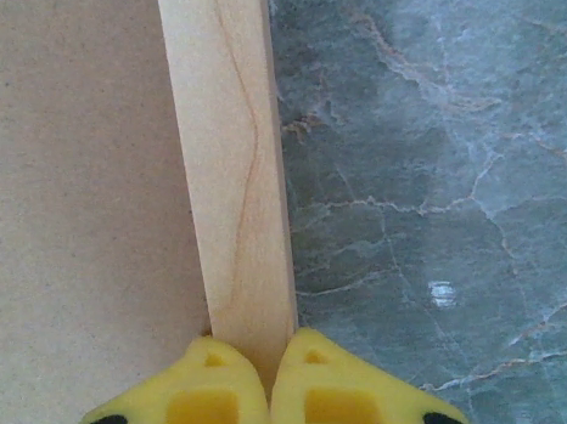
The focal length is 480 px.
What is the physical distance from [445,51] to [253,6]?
35mm

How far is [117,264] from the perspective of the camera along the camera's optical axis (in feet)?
0.340

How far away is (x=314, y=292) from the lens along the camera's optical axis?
10.2cm

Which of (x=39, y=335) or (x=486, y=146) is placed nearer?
(x=486, y=146)

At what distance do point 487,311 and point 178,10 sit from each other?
0.085m

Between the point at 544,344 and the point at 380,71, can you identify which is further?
the point at 544,344

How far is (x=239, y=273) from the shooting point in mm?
86

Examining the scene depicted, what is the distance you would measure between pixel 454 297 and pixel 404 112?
0.041m

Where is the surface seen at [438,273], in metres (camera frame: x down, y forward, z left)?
(0.013, 0.099, -0.032)

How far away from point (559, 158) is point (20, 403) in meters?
0.135

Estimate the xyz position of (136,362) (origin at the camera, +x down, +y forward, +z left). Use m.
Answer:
(0.035, 0.113, 0.034)

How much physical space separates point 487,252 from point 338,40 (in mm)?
51

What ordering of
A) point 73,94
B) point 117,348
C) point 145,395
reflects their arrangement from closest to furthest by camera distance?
1. point 145,395
2. point 73,94
3. point 117,348

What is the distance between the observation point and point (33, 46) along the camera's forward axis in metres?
0.087

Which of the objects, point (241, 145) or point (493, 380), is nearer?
point (241, 145)

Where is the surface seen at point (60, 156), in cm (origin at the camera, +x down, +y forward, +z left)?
(-1.1, 9.5, 4.6)

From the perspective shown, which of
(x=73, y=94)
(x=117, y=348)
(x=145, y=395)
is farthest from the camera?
(x=117, y=348)

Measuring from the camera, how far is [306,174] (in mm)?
92

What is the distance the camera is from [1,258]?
0.105 metres

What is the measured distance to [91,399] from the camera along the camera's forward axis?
0.118 m

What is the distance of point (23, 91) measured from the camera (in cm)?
9.1

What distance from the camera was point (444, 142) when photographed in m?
0.088
